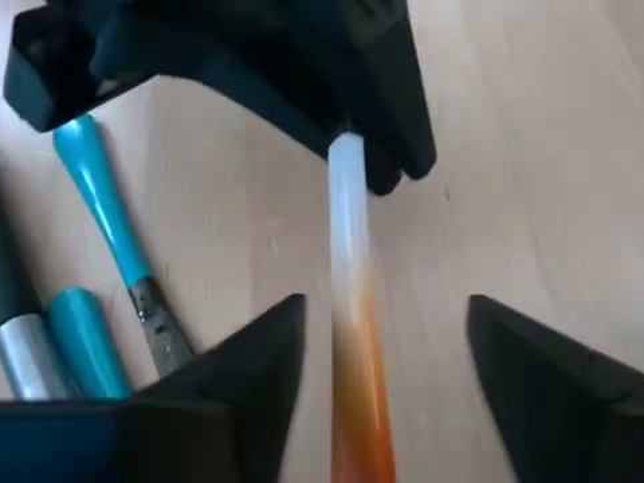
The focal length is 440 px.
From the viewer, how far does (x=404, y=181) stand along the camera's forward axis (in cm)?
14.8

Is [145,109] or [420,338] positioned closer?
[420,338]

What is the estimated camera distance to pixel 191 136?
0.188 m

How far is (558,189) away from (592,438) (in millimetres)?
91

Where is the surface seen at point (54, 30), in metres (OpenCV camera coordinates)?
(-0.068, -0.054, 0.114)

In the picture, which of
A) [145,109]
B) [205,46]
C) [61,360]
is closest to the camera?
[205,46]

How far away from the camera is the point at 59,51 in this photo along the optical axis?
0.117 m

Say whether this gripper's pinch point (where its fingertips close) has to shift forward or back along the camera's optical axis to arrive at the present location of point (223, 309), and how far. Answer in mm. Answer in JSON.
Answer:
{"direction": "forward", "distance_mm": 46}

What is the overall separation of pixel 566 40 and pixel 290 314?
0.137 m

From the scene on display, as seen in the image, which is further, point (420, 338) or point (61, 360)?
point (61, 360)

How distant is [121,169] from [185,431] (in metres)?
0.173

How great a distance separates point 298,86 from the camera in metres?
0.109

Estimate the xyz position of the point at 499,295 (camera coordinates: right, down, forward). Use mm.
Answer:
(53, 16, 125)

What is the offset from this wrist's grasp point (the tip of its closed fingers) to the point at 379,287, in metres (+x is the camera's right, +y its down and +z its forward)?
(0.001, -0.003, 0.030)

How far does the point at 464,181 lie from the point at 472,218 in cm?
1.3

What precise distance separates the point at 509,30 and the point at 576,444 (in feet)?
0.480

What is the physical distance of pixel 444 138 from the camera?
0.488 ft

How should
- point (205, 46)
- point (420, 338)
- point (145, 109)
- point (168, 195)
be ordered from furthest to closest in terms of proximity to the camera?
point (145, 109) > point (168, 195) > point (420, 338) > point (205, 46)

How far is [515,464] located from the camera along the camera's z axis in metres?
0.081

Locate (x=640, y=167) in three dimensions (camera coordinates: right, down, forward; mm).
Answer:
(96, -22, 124)

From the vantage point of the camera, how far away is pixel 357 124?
0.356 ft

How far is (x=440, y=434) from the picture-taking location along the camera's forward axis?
0.387ft

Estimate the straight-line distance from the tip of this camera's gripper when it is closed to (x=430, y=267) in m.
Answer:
0.033

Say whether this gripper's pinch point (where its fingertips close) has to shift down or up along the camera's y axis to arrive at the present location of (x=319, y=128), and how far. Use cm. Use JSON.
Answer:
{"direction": "up", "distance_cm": 4.7}

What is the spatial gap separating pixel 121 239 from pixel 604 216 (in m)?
0.169

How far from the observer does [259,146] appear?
174 mm

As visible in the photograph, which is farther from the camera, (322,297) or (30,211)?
(30,211)
